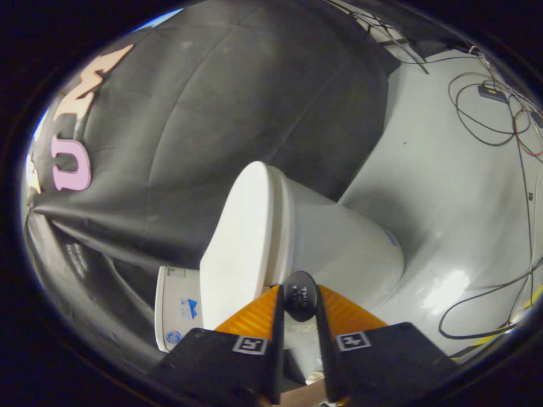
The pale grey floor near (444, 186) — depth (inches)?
approx. 8.8 inches

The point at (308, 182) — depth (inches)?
approx. 21.7 inches

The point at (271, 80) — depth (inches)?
approx. 14.1 inches

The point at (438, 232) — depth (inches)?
approx. 8.5 inches

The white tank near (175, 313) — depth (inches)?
approx. 12.5 inches

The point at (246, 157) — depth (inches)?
approx. 19.6 inches

